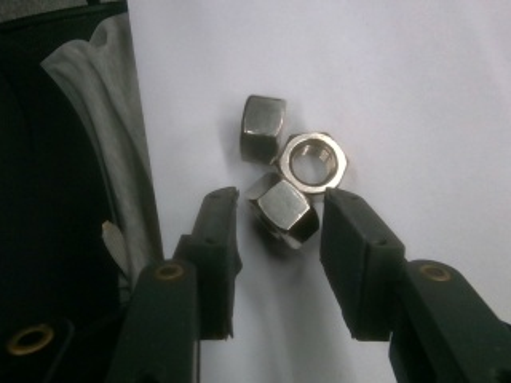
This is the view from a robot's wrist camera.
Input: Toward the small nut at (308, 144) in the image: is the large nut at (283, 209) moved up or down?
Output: Up.
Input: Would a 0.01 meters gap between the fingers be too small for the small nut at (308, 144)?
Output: Yes.
